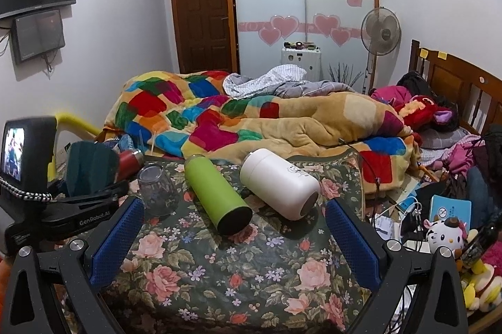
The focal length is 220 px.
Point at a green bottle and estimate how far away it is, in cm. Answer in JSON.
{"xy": [217, 196], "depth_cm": 34.4}
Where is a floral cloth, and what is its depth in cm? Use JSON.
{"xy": [226, 271], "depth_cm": 28.6}
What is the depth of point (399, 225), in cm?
45.6
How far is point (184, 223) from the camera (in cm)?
36.8
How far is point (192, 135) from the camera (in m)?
0.734
